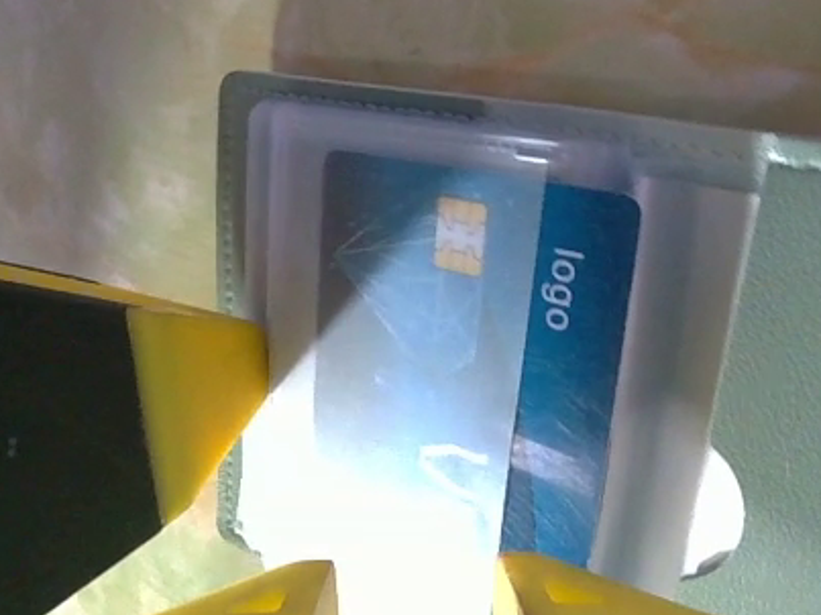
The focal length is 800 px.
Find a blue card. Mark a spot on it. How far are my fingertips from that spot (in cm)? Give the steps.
Where the fingertips would meet: pixel (415, 594), depth: about 9.3 cm
Blue card: pixel (569, 343), depth: about 11.5 cm
Ahead = object depth - fingertip depth = 11.5 - 9.3 = 2.2 cm
Right of the fingertips: about 2.3 cm
Down from the fingertips: about -2.8 cm
Distance = sqrt(ahead^2 + right^2 + down^2) = sqrt(2.2^2 + 2.3^2 + (-2.8)^2) = 4.2 cm
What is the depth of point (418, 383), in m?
0.131
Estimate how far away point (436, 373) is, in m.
0.128
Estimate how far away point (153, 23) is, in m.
0.175
